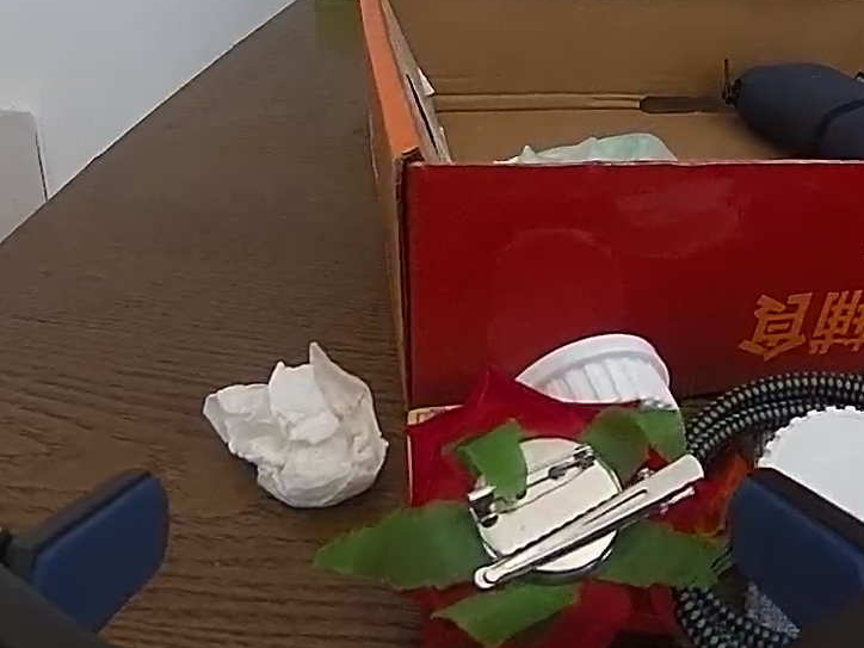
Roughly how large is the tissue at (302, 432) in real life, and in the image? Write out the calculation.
Actual size ≈ 3.3 cm
Edge pixels: (273, 374), (337, 503)
Apparent size = √((337 - 273)² + (503 - 374)²) = 144 px
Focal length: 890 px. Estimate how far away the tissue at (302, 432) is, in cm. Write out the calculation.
Distance = focal length × actual size / apparent size = 890 × 3.3 / 144 = 20.4 cm
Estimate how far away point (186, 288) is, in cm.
28.1
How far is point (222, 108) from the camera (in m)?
0.430
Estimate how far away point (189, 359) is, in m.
0.248
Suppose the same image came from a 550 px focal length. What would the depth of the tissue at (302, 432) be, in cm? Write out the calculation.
Distance = focal length × actual size / apparent size = 550 × 3.3 / 144 = 12.6 cm
